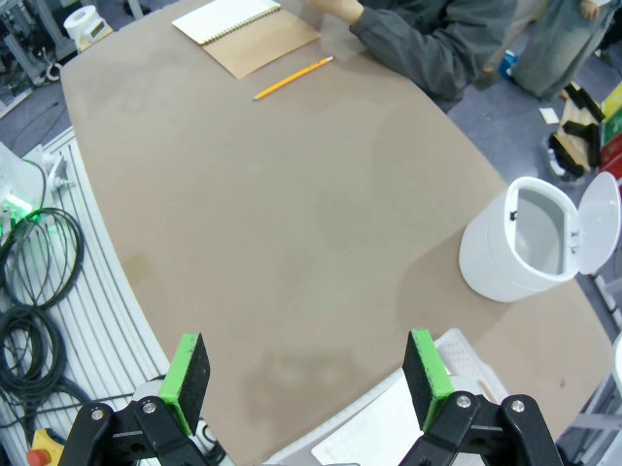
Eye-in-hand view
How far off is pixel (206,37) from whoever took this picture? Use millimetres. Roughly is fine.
Pixel (206,37) has a depth from the camera of 624 millimetres.
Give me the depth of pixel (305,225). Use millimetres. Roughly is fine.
Measured from the camera, pixel (305,225) is 503 millimetres away.
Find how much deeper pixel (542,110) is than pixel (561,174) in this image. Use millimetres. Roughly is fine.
Pixel (542,110) is farther from the camera than pixel (561,174) by 270 millimetres.
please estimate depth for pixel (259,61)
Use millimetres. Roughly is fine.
The camera sees pixel (259,61) at a depth of 608 millimetres.
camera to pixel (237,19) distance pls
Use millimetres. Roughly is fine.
The camera is separated from pixel (237,19) by 647 millimetres.
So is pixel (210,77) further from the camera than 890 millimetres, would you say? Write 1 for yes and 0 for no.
0
